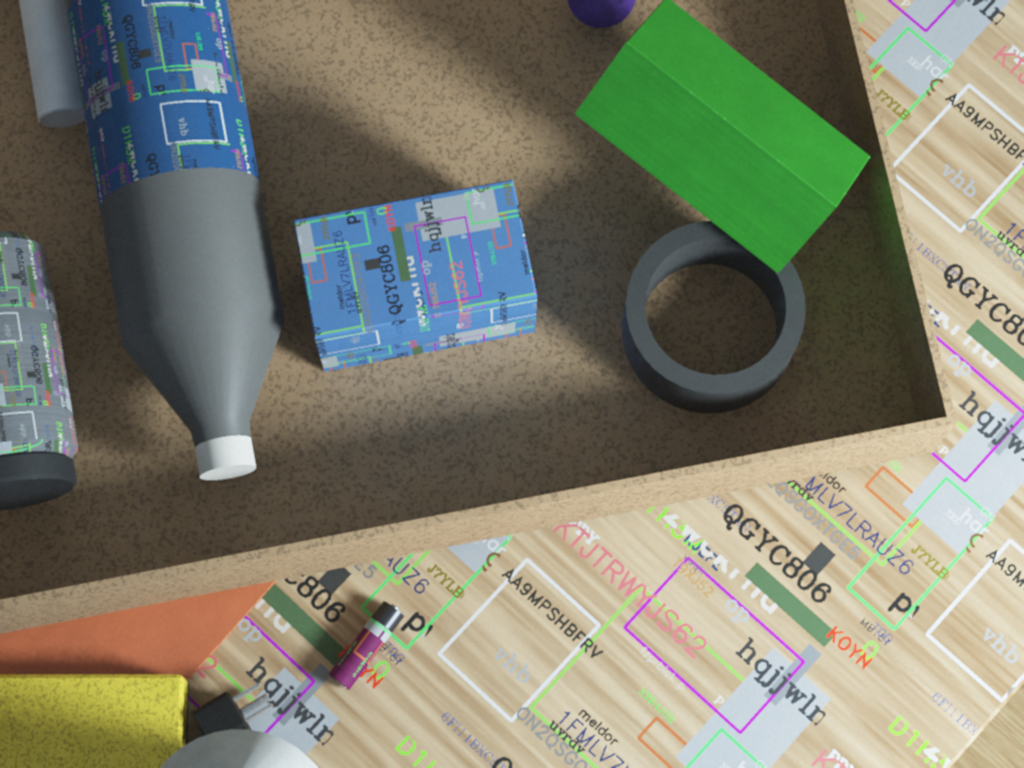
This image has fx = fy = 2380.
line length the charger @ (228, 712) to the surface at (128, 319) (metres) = 0.2
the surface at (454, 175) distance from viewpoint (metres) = 1.4
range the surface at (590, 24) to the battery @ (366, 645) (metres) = 0.4
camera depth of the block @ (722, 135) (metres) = 1.2
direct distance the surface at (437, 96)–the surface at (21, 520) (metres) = 0.3
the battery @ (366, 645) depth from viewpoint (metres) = 1.3
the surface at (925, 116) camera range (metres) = 1.4
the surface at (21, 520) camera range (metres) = 1.3
